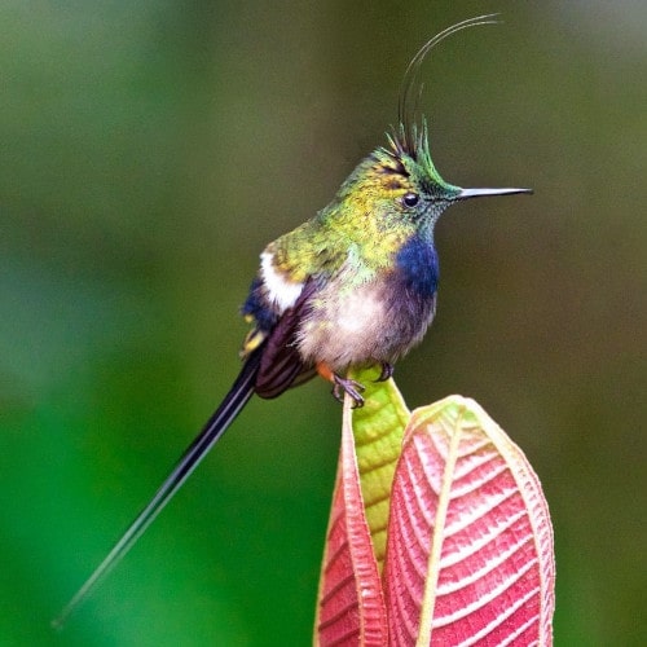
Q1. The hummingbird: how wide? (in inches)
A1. approximately 1.0 inches

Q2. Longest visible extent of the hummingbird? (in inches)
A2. approximately 4.4 inches

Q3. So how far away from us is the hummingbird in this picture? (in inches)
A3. approximately 9.4 inches

